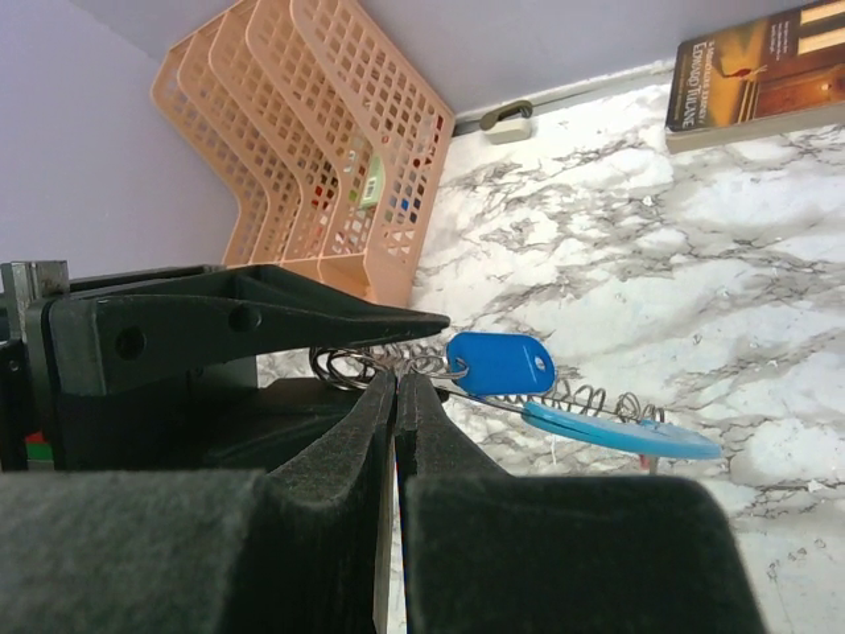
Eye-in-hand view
[request] Length of the dark blue key tag at (503, 363)? (in cm) Tell me briefly.
[reply] About 3.4 cm.
[request] Judging by the image, how wide do you think the dark blue key tag at (503, 363) is? (in cm) Tell me briefly.
[reply] Best guess: 2.0 cm.
[request] Depth reading at the dark blue key tag at (503, 363)? (in cm) Tell me briefly.
[reply] Roughly 17.0 cm from the viewpoint.
